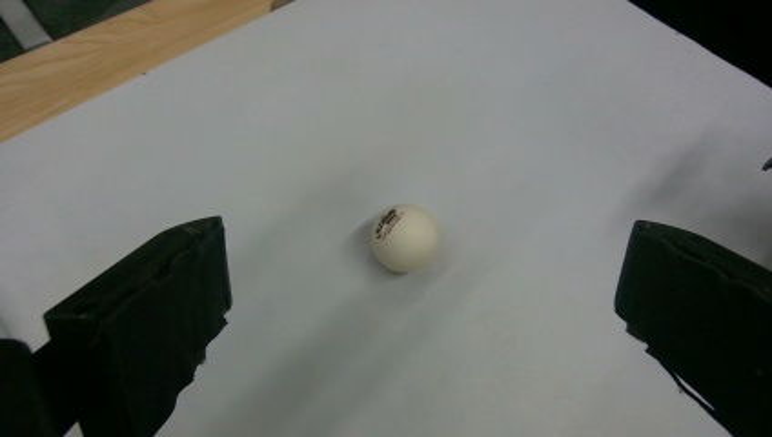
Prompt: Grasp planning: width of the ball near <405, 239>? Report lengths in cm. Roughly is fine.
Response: 4 centimeters.

